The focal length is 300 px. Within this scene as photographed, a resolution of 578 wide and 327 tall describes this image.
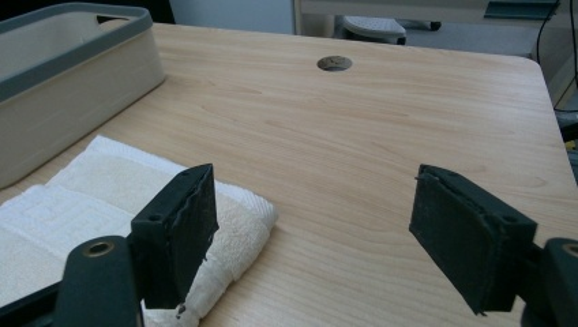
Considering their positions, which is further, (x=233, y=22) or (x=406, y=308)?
(x=233, y=22)

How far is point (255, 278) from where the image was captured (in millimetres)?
195

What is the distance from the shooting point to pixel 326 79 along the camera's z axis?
1.259ft

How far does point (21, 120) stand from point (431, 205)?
343 mm

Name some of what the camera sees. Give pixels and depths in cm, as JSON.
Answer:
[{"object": "towel", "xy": [102, 205], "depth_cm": 20.4}]

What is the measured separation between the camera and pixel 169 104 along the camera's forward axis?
0.369m

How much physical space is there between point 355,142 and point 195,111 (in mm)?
192

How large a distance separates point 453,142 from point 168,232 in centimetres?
28.2

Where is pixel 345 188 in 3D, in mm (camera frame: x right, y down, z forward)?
(47, 21, 247)

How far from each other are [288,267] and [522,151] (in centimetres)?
23.2

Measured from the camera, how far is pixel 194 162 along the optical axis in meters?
0.285

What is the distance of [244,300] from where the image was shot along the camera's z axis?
0.185 metres

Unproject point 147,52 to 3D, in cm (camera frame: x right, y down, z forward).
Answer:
(-17.6, -13.9, 37.0)

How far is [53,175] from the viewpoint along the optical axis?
0.290 metres

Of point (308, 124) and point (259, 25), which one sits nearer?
point (308, 124)

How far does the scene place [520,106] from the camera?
31.0 centimetres

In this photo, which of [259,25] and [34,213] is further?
[259,25]

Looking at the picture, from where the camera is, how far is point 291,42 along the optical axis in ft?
1.589
